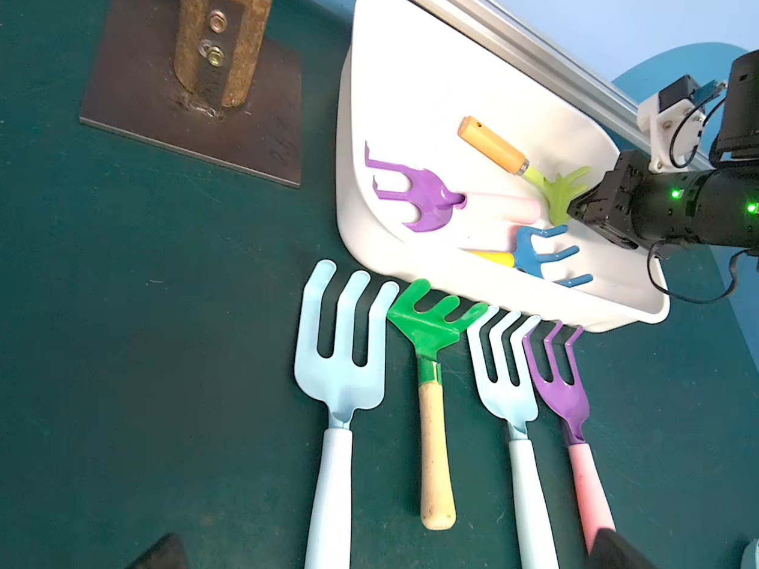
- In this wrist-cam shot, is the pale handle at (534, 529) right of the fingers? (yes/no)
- Yes.
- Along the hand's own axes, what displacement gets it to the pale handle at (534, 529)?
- 101 millimeters right, 175 millimeters down and 121 millimeters forward.
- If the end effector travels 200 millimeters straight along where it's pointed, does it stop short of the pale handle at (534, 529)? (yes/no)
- No.
